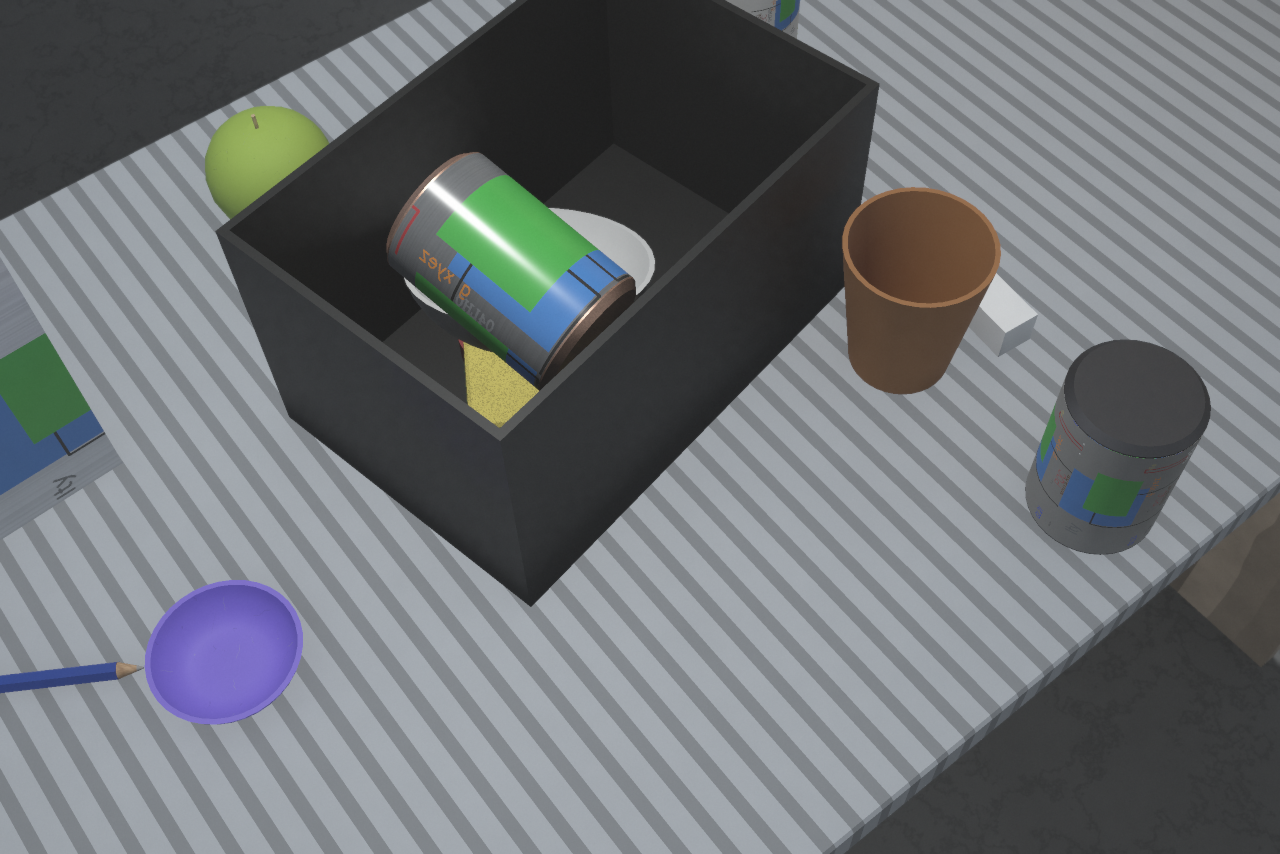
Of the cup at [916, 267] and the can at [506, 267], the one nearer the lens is the can.
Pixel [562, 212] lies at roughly 35 in from the camera.
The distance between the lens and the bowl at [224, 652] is 31 in.
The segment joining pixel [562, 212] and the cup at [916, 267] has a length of 9 in.
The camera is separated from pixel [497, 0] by 43 in.
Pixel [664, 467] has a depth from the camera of 34 in.
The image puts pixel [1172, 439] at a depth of 29 in.
